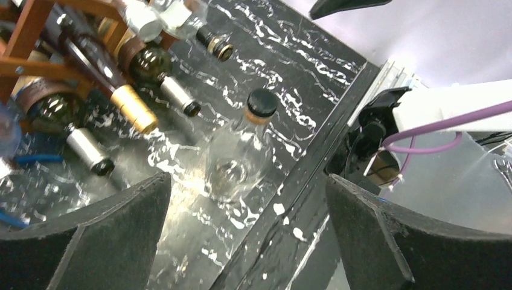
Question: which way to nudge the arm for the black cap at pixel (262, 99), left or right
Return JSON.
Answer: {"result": "right"}

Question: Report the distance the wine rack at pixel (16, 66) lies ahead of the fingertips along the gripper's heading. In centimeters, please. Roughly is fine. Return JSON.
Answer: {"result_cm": 19}

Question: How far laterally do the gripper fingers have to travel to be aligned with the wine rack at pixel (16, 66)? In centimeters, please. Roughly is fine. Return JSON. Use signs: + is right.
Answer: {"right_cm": -27}

